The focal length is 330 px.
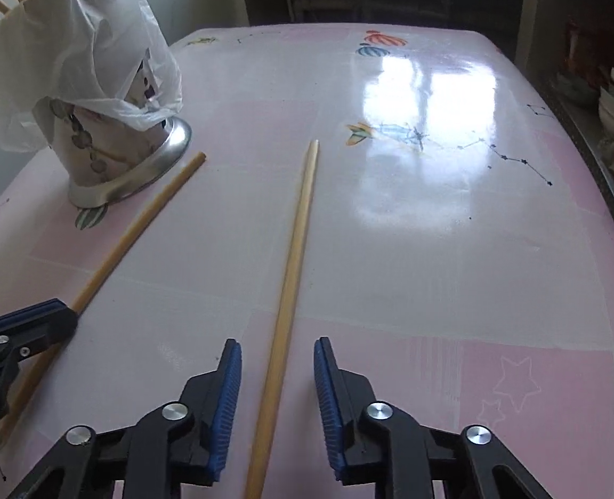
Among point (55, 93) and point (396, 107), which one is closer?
point (55, 93)

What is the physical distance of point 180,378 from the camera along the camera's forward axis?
0.128m

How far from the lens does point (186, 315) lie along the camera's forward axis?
14.7cm

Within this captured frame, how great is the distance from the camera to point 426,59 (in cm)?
32.8

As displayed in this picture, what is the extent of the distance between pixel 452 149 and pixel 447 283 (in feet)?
0.375

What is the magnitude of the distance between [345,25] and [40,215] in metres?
0.508

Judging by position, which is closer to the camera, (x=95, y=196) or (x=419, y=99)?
(x=95, y=196)

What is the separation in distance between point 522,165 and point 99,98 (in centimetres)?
28.2

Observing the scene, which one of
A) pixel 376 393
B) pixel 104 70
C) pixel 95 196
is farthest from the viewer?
pixel 95 196

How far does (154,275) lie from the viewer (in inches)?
6.42

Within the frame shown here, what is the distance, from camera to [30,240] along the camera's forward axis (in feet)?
0.639

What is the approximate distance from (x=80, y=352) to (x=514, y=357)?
214 millimetres

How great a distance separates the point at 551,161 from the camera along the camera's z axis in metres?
0.200

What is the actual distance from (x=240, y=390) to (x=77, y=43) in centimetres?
19.7

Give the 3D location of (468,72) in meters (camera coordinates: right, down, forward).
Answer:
(0.189, -0.204, 0.304)

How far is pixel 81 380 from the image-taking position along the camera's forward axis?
12.6cm

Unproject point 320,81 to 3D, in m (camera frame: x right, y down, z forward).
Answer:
(0.015, -0.165, 0.292)

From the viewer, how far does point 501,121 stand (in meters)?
0.235

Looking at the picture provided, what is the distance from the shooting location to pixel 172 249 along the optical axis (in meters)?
0.174

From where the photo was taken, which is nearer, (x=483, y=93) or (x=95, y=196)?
(x=95, y=196)

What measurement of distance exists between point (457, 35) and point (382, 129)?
37.3cm

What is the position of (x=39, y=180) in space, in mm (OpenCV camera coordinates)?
(-273, -78, 249)

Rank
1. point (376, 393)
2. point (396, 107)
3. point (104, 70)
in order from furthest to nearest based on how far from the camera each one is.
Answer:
point (396, 107)
point (104, 70)
point (376, 393)
